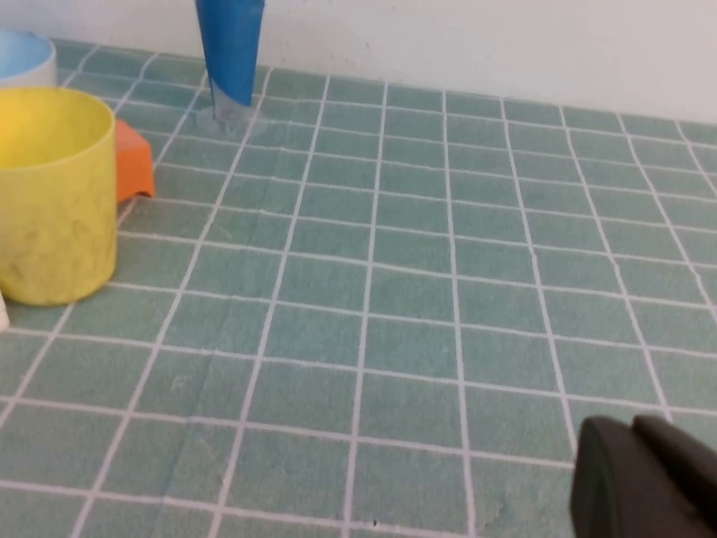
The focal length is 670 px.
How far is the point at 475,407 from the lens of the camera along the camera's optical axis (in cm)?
32.1

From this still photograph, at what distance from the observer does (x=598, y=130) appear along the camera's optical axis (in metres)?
0.545

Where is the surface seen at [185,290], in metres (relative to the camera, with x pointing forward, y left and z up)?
(0.358, 0.087, -0.007)

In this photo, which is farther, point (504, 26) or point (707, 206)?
point (504, 26)

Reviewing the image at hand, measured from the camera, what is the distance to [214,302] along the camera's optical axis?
354mm

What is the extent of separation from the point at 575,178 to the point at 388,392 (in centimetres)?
25.2

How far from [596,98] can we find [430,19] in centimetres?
15.5

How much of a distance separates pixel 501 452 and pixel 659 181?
0.950ft

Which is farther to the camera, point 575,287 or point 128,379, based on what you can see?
point 575,287

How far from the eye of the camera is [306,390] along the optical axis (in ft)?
1.040

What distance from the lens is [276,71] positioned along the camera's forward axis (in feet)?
1.847

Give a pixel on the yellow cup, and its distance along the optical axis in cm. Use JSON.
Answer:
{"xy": [50, 196], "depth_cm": 29.5}

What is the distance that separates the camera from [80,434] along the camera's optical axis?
0.287 metres

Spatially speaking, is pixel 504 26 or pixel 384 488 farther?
pixel 504 26

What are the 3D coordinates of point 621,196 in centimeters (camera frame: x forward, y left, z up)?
(47.4, -18.9, 5.6)

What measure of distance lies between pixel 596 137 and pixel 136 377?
0.400 meters

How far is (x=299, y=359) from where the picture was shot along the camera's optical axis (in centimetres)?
33.1

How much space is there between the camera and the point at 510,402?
12.81 inches
